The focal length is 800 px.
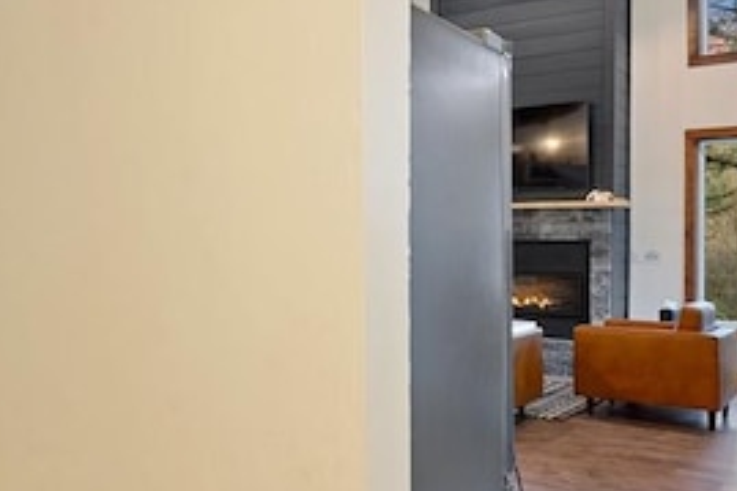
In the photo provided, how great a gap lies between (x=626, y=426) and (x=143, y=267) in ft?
15.7

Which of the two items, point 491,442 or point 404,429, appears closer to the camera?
point 404,429

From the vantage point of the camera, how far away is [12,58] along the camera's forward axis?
4.99 feet

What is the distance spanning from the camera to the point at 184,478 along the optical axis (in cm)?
132

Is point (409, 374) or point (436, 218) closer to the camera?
point (409, 374)

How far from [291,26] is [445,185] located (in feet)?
1.80

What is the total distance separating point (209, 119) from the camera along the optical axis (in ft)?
4.11

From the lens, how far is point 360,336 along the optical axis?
44.1 inches

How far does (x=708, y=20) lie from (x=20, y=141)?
290 inches

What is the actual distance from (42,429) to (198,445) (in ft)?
1.37

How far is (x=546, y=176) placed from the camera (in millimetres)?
8098

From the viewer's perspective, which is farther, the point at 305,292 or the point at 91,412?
the point at 91,412

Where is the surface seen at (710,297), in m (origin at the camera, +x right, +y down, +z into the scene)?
(3.10, 0.47, 7.57)

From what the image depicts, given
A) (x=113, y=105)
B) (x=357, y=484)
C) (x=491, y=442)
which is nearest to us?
(x=357, y=484)

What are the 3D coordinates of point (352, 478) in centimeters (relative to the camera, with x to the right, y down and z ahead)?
(-3, 33, 114)

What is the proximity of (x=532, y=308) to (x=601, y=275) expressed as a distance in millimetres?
763

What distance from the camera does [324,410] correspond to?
1156 millimetres

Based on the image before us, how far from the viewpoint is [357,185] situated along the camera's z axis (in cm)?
111

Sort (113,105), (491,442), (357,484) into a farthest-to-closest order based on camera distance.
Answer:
(491,442) → (113,105) → (357,484)

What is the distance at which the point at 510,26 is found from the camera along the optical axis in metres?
8.35

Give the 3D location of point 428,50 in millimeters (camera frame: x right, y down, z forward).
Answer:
(110, -372, 1536)

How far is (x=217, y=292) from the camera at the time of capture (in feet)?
4.12

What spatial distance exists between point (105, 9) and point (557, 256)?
6985 millimetres
